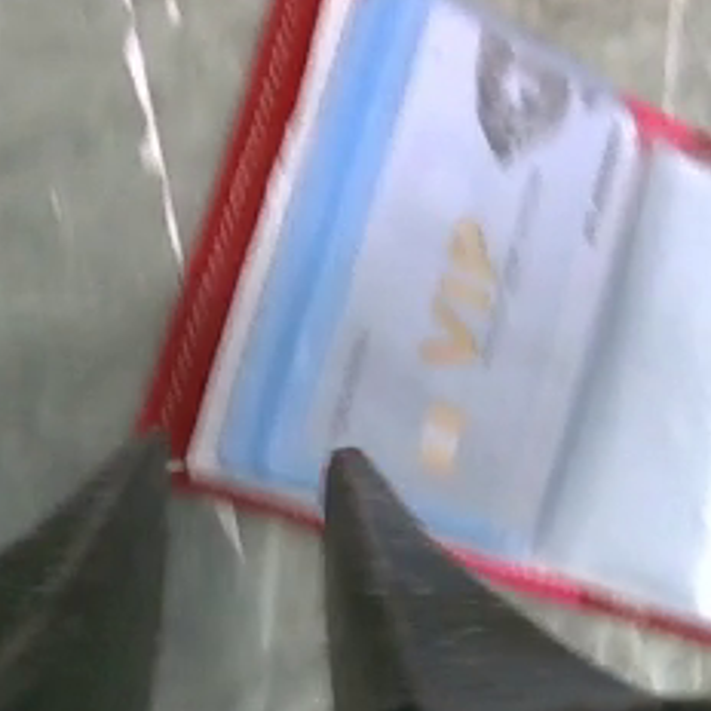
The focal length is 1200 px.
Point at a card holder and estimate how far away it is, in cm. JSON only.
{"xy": [589, 528], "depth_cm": 23.4}
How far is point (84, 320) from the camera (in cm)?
19.4
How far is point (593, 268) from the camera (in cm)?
24.0
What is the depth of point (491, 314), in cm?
22.2
